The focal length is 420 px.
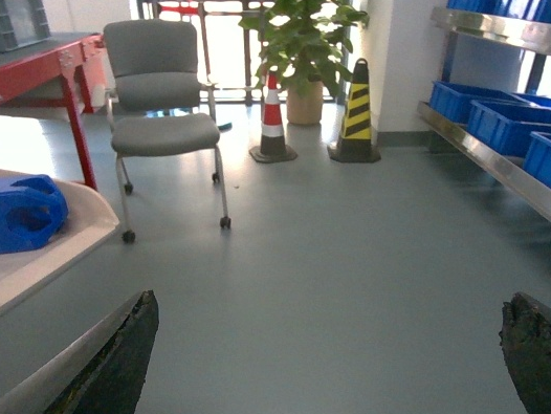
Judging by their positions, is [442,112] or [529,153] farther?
[442,112]

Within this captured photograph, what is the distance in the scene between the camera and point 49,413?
0.210 ft

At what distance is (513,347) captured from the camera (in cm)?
9.0

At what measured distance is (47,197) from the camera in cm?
30.9

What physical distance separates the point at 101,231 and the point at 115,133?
170.9cm

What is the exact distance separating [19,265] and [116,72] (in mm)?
1964

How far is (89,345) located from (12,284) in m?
0.226

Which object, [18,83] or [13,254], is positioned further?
[18,83]

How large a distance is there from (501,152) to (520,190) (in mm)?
251

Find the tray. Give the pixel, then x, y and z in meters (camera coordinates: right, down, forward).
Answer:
(10,271), at (-0.176, 0.043, 0.283)

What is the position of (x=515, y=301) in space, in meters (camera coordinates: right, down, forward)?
(0.053, 0.021, 0.091)

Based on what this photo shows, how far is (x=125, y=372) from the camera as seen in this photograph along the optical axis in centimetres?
8.3

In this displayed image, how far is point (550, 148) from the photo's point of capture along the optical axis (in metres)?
1.645

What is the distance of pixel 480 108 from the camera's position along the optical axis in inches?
83.60

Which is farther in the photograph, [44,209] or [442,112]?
[442,112]

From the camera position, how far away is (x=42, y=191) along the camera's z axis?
1.031 feet

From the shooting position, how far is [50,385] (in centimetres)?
7.0

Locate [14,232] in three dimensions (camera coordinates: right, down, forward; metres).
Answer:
(-0.183, 0.018, 0.299)
